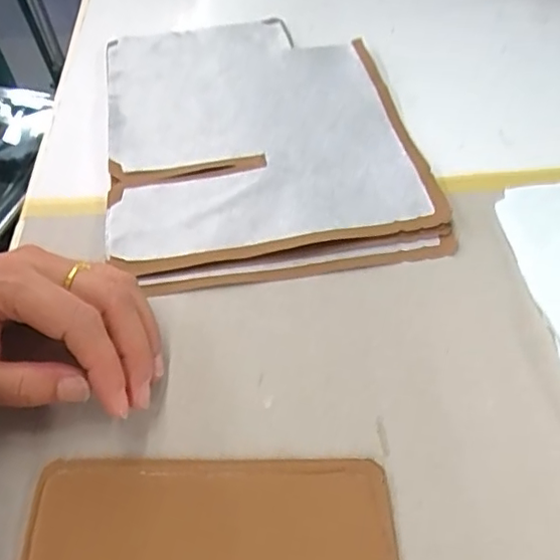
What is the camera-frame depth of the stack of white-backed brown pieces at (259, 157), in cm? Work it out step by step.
Edges: (106, 207), (450, 207)
Physical size parallel to the image plane ≈ 22.8 cm
Size in pixels = 450 - 106 = 344 px
Focal length ≈ 600 px
Depth = focal length · physical size / size in pixels = 600 · 22.8 / 344 = 39.8 cm
